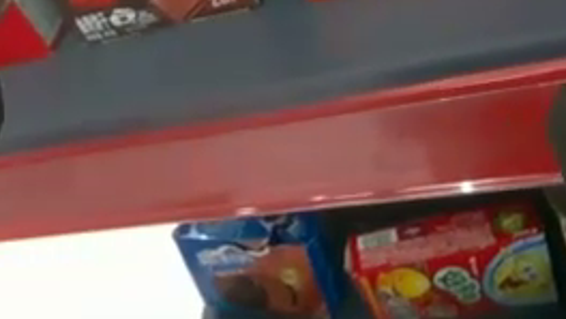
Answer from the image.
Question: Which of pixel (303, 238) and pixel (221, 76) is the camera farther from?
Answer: pixel (303, 238)

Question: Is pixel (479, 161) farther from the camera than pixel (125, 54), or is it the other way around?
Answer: pixel (125, 54)

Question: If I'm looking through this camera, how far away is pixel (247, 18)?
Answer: 282 millimeters

